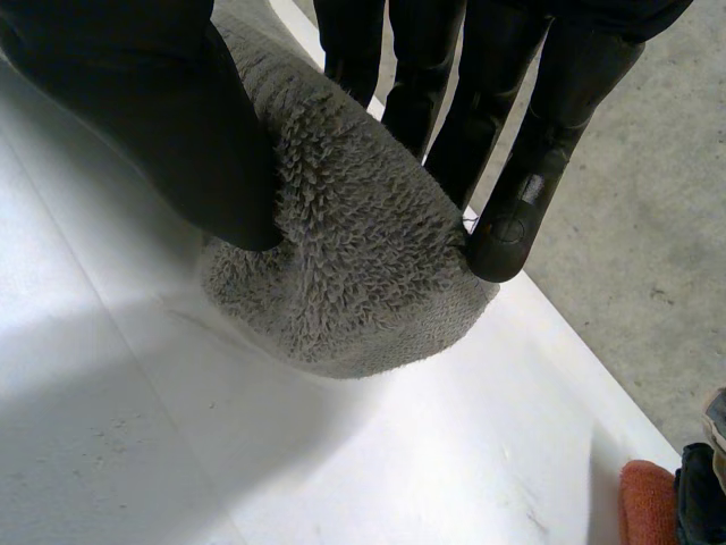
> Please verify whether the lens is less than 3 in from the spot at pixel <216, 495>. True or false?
False.
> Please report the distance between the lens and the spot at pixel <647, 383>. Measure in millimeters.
From where the picture was taken, the spot at pixel <647, 383> is about 561 mm away.
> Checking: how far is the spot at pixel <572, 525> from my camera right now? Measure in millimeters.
Relative to the camera, the spot at pixel <572, 525> sits at a depth of 278 mm.
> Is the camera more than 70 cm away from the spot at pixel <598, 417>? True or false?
False.
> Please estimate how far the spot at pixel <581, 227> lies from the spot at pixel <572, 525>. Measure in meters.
The straight-line distance between the spot at pixel <581, 227> and the spot at pixel <572, 525> is 0.394 m.
